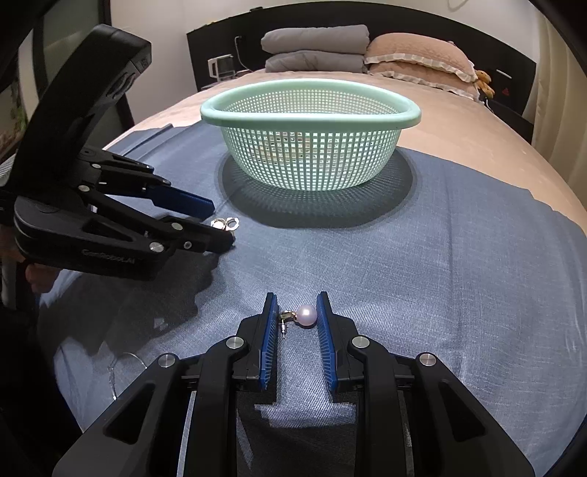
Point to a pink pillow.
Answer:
[418,55]

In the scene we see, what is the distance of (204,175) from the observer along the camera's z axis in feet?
0.746

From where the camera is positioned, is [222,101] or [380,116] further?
[222,101]

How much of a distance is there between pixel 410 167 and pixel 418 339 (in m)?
0.188

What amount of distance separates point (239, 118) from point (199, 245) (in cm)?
8.5

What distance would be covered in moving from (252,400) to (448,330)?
0.115m

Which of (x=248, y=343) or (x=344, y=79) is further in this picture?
(x=344, y=79)

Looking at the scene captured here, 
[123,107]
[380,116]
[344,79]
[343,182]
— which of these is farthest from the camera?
[123,107]

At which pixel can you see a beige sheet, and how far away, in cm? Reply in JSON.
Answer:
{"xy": [459, 121], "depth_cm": 37.2}

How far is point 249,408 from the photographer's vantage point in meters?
0.089

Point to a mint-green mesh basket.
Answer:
(310, 114)

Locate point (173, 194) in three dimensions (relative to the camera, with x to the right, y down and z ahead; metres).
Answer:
(-0.094, -0.039, 0.158)

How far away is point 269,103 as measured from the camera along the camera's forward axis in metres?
0.253

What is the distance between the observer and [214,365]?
6.3 cm

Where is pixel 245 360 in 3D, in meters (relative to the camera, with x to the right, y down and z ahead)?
(-0.017, 0.041, 0.071)

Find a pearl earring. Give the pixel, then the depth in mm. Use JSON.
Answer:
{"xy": [305, 316], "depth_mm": 116}

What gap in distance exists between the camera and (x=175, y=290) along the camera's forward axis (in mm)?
137

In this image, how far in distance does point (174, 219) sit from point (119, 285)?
0.282ft

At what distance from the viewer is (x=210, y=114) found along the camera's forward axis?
0.143 m

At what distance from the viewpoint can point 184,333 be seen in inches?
4.59

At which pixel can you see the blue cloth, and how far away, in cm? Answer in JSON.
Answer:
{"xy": [422, 264], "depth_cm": 13.7}

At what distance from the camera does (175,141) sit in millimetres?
297
